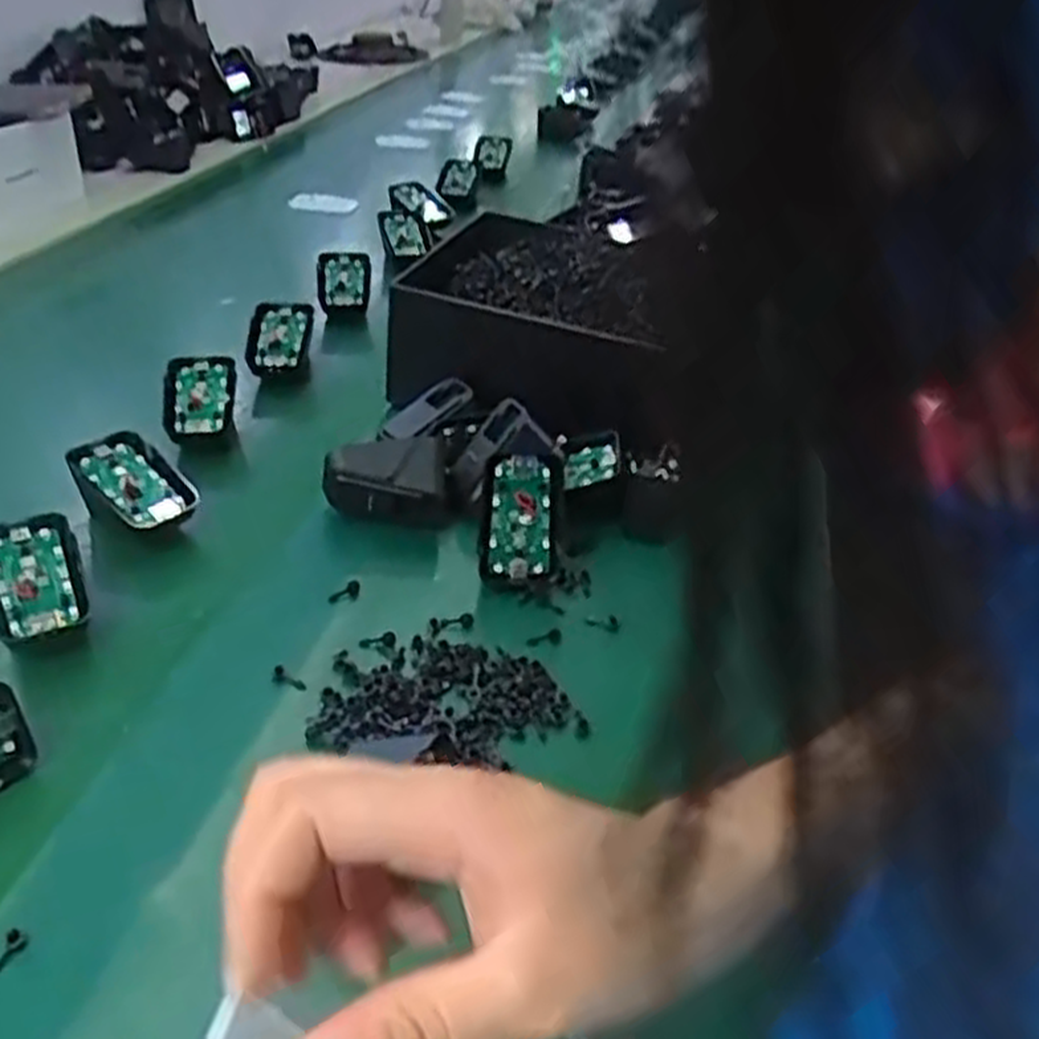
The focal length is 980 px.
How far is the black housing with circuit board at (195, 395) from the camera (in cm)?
63.7
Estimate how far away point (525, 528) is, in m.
0.516
